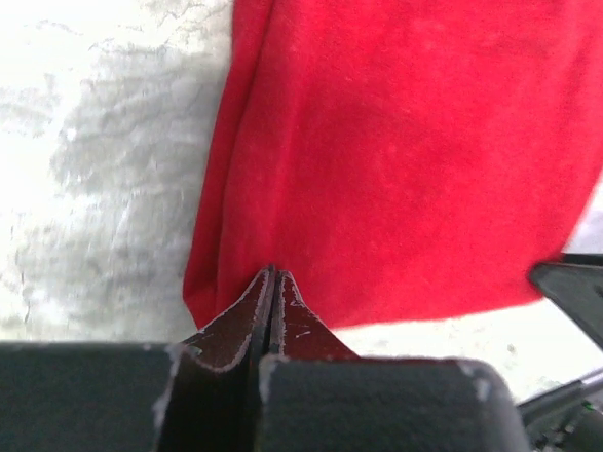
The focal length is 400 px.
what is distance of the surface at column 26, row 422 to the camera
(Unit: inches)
The depth is 1.2 inches.
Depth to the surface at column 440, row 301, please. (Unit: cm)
Estimated at 22.7 centimeters.
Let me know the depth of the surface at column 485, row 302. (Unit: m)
Around 0.248 meters.
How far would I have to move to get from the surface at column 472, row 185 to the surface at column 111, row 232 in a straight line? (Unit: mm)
Estimated: 168 millimeters.
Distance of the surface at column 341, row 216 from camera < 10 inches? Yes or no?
Yes.
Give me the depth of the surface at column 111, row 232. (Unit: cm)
13.1 centimeters from the camera.
